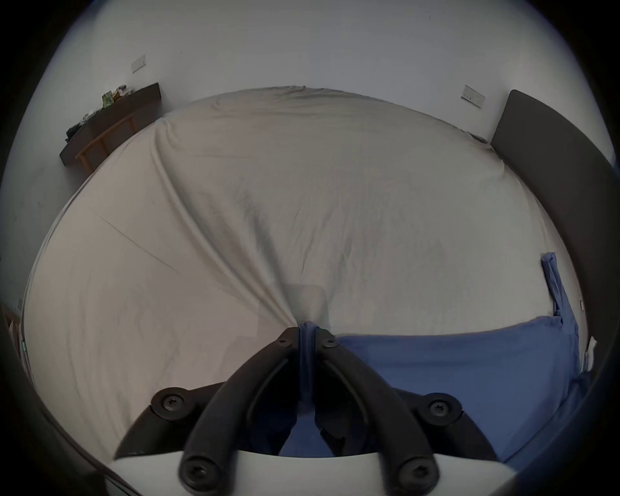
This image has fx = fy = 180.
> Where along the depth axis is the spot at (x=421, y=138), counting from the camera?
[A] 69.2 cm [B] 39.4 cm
B
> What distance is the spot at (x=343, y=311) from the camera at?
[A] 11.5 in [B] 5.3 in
B
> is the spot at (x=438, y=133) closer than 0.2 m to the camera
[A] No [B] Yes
A
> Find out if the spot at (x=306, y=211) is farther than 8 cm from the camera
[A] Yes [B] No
A
